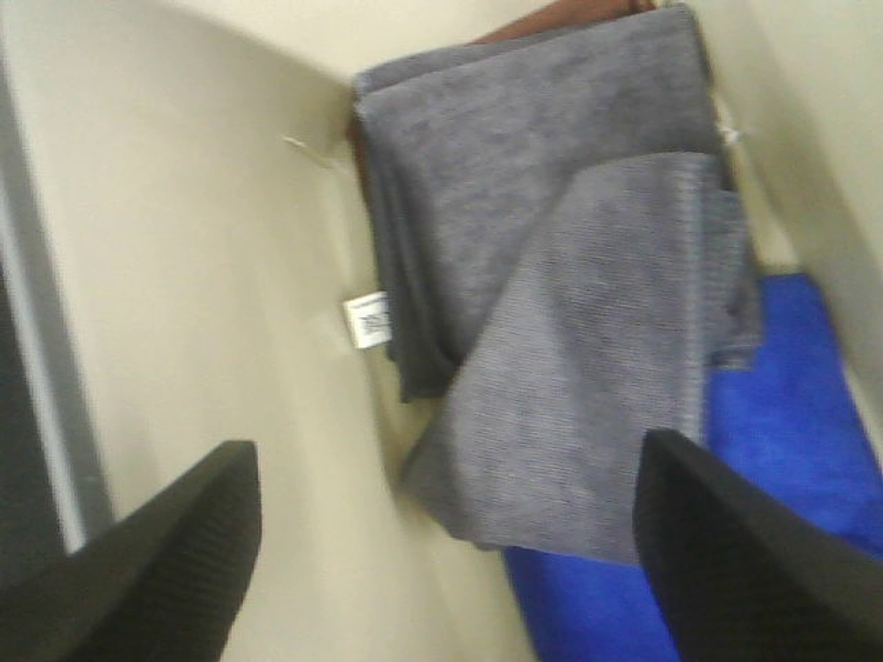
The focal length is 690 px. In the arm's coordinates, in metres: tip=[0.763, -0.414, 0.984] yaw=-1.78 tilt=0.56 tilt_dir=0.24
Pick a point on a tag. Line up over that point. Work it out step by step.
Tag: at (367, 317)
Spot straight below the gripper: (545, 437)
Error right in the image ≈ -0.095 m
Error up in the image ≈ 0.059 m
Image right, in the arm's axes = (cos(yaw), sin(yaw)) = (cos(-1.78), sin(-1.78)) = (-0.208, -0.978)
Image up, in the arm's axes = (-sin(yaw), cos(yaw)) = (0.978, -0.208)
Move = error right * image right + error up * image up = -0.095 * (-0.208, -0.978) + 0.059 * (0.978, -0.208) = (0.077, 0.081) m
New position = tip + move = (0.763, -0.414) + (0.077, 0.081) = (0.840, -0.333) m
Distance to move = sqrt(0.077^2 + 0.081^2) = 0.112 m
Lined up before moving (within 0.02 m)? 0.112 >= 0.02, so no
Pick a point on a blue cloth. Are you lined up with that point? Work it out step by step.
Blue cloth: at (773, 455)
Spot straight below the gripper: (545, 437)
Error right in the image ≈ 0.097 m
Error up in the image ≈ -0.007 m
Image right, in the arm's axes = (cos(yaw), sin(yaw)) = (cos(-1.78), sin(-1.78)) = (-0.208, -0.978)
Image up, in the arm's axes = (-sin(yaw), cos(yaw)) = (0.978, -0.208)
Move = error right * image right + error up * image up = 0.097 * (-0.208, -0.978) + (-0.007) * (0.978, -0.208) = (-0.027, -0.093) m
New position = tip + move = (0.763, -0.414) + (-0.027, -0.093) = (0.736, -0.507) m
Distance to move = sqrt((-0.027)^2 + (-0.093)^2) = 0.097 m
Lined up (within 0.02 m)? 0.097 >= 0.02, so no
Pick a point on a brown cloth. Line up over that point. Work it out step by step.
Brown cloth: at (552, 21)
Spot straight below the gripper: (545, 437)
Error right in the image ≈ 0.004 m
Error up in the image ≈ 0.208 m
Image right, in the arm's axes = (cos(yaw), sin(yaw)) = (cos(-1.78), sin(-1.78)) = (-0.208, -0.978)
Image up, in the arm's axes = (-sin(yaw), cos(yaw)) = (0.978, -0.208)
Move = error right * image right + error up * image up = 0.004 * (-0.208, -0.978) + 0.208 * (0.978, -0.208) = (0.203, -0.047) m
New position = tip + move = (0.763, -0.414) + (0.203, -0.047) = (0.966, -0.461) m
Distance to move = sqrt(0.203^2 + (-0.047)^2) = 0.208 m
Lined up before moving (within 0.02 m)? 0.208 >= 0.02, so no
